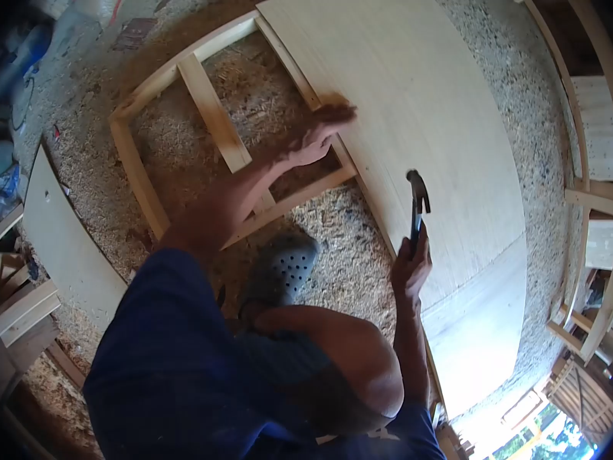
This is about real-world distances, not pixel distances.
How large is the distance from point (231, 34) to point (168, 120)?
0.897 feet

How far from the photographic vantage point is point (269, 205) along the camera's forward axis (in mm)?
489

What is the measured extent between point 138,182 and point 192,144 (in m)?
0.169

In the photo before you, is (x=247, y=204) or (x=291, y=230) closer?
(x=247, y=204)

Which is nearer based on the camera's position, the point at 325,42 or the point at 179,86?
the point at 325,42

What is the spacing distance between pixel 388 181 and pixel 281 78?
0.359 metres

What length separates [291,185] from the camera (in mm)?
552

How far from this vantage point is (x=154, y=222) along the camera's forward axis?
0.472 m

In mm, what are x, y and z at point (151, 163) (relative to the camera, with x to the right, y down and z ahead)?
(-421, -178, 519)

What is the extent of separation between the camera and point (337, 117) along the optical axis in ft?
1.359

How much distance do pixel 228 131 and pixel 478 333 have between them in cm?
100.9

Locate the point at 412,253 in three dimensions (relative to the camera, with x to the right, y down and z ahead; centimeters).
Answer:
(20.8, 4.6, 42.8)

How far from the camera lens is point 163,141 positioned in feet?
1.664

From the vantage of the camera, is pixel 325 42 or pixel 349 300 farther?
pixel 349 300

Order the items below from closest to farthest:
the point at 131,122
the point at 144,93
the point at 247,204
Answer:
1. the point at 247,204
2. the point at 144,93
3. the point at 131,122

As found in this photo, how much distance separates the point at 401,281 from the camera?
0.435 m

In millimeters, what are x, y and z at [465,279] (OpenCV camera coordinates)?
(463, 147, 559)

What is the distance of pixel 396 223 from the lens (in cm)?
50.1

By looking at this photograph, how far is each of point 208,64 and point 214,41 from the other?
0.096 metres

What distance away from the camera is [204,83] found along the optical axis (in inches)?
16.18

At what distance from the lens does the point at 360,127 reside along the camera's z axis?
0.449 m

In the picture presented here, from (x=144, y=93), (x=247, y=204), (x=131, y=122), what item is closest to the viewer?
(x=247, y=204)

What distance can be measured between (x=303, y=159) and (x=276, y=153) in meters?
0.051
